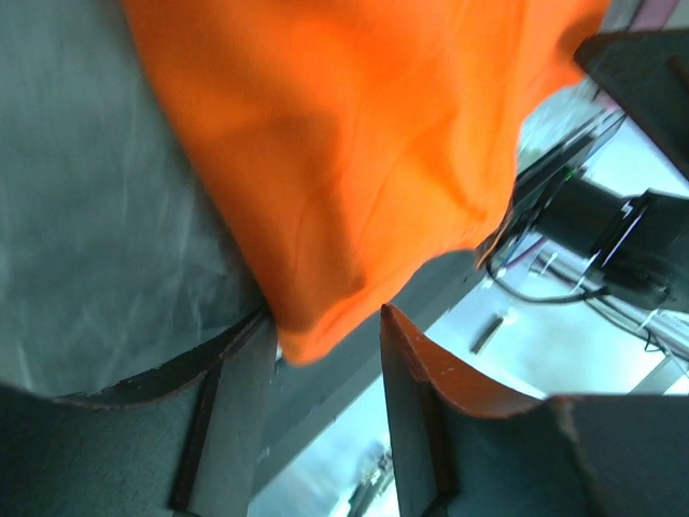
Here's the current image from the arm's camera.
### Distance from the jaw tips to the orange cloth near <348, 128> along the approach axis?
1.4 cm

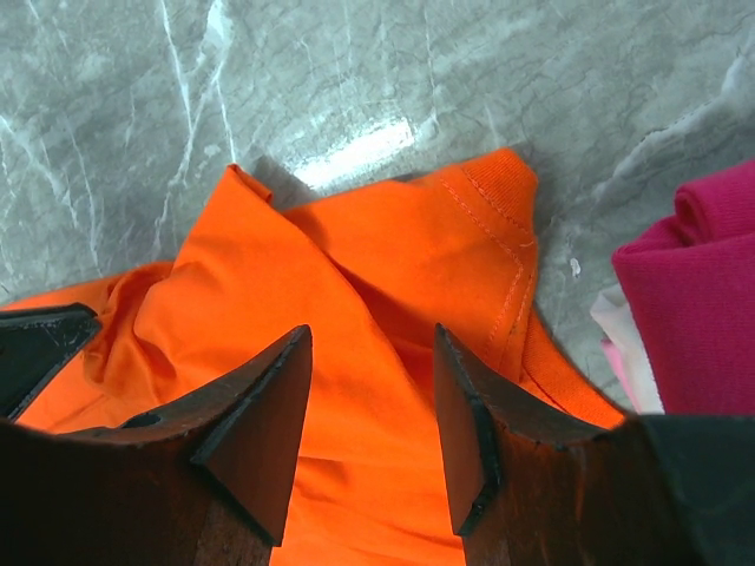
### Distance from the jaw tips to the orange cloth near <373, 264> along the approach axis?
4.7 cm

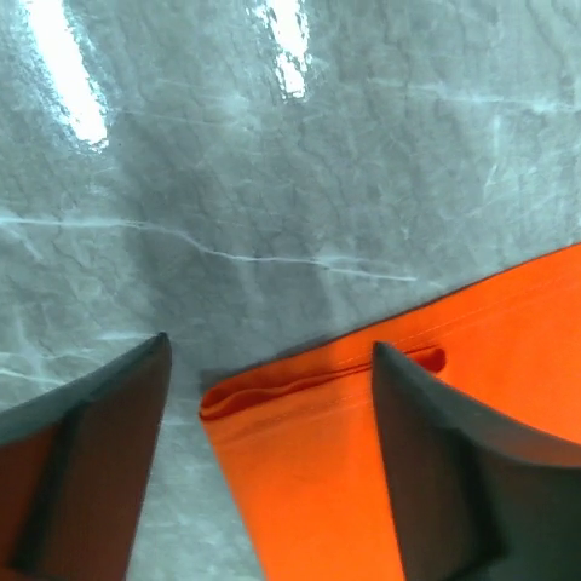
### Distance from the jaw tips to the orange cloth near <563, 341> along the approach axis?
4.0 cm

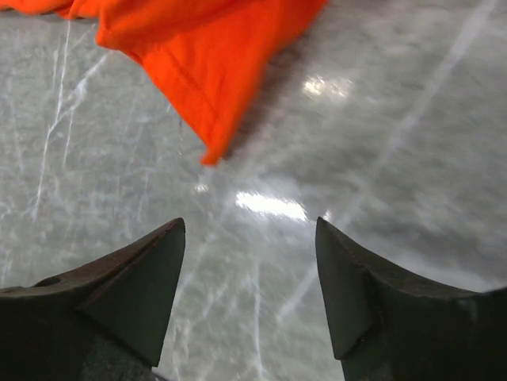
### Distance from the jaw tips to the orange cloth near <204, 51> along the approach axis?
13.4 cm

